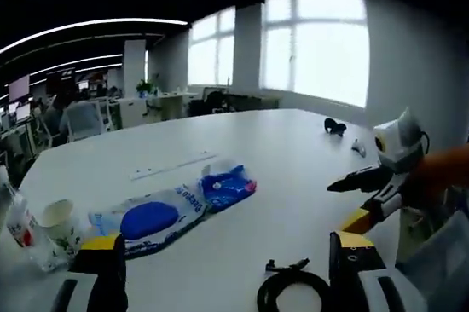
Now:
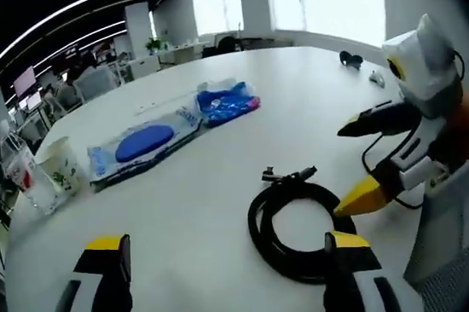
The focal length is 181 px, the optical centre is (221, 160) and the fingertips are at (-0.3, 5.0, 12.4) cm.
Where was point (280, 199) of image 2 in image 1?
[281, 283]
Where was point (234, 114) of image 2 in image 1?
[234, 200]
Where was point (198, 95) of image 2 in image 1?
[202, 180]
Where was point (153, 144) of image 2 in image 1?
[159, 225]
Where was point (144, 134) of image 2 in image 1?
[148, 210]
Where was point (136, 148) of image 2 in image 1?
[141, 226]
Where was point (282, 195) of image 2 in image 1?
[282, 281]
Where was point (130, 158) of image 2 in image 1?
[137, 236]
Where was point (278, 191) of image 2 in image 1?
[279, 278]
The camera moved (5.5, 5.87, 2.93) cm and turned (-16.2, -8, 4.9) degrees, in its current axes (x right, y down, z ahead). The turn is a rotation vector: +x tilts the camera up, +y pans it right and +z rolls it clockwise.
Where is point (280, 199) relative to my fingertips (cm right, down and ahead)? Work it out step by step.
In image 1: (281, 283)
Lens distortion: too large to triangulate
Estimated depth ≈ 17.7 cm
Right of the camera ≈ 6.2 cm
Down from the camera ≈ 4.0 cm
Offset = (right, down, depth) - fingertips = (6.2, 4.0, 17.7) - (-0.3, 5.0, 12.4) = (6.5, -1.0, 5.3) cm
Between the fingers? no
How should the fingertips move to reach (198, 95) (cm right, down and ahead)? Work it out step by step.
In image 1: (202, 180)
Lens distortion: too large to triangulate
Estimated depth ≈ 31.9 cm
Right of the camera ≈ -4.3 cm
Down from the camera ≈ -11.9 cm
Offset = (right, down, depth) - fingertips = (-4.3, -11.9, 31.9) - (-0.3, 5.0, 12.4) = (-4.0, -16.9, 19.5) cm
Between the fingers? no
